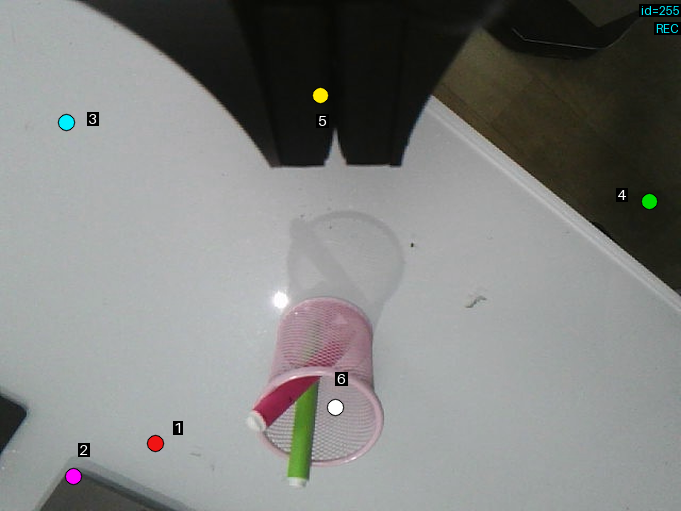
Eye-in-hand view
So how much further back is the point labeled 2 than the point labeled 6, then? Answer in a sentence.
Along the optical axis, the point labeled 2 is offset behind the point labeled 6 by 10.9cm.
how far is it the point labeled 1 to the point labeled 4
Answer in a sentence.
The point labeled 4 lies at a distance from the point labeled 1 of about 118.1cm.
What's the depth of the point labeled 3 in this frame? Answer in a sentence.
Seen from the camera, the point labeled 3 lies at a depth of 36.6cm.
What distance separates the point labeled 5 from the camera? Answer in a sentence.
Measured from the camera, the point labeled 5 is 9.3cm away.
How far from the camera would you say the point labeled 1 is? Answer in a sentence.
Relative to the camera, the point labeled 1 sits at a depth of 51.3cm.
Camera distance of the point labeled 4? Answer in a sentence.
The point labeled 4 sits 122.1cm from the camera.
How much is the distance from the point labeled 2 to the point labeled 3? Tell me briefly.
Straight-line distance, the point labeled 2 to the point labeled 3: 35.4cm.
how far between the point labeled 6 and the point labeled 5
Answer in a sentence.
The straight-line distance between the point labeled 6 and the point labeled 5 is 35.1cm.
